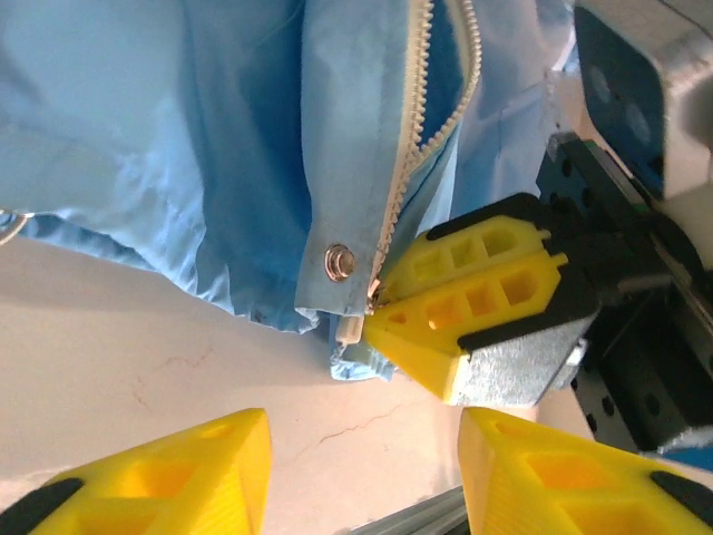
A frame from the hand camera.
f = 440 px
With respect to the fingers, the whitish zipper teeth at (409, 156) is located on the right.
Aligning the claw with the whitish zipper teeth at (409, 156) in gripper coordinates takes 0.014 m to the right and 0.044 m up.
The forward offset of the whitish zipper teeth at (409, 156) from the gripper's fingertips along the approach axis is 0.066 m.
